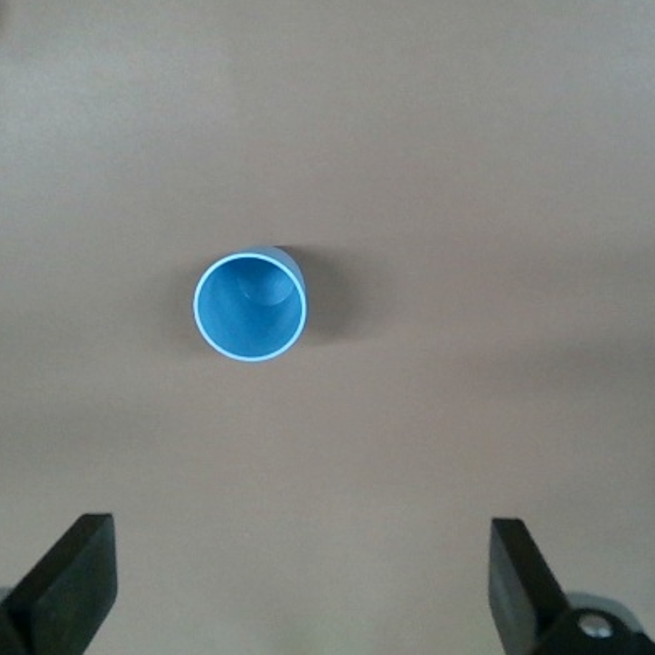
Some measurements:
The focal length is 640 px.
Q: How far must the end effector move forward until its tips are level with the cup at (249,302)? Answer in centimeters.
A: approx. 38.0 centimeters
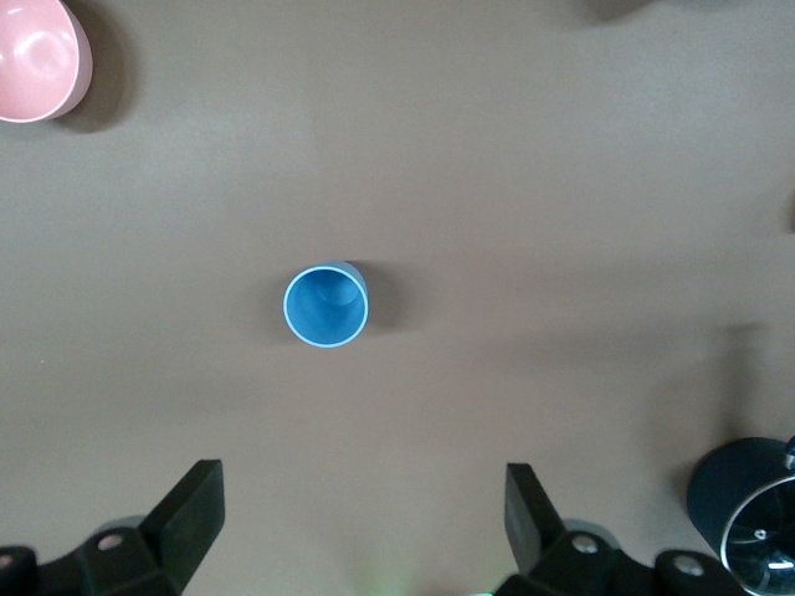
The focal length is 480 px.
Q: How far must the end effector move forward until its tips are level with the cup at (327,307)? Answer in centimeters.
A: approx. 37.3 centimeters
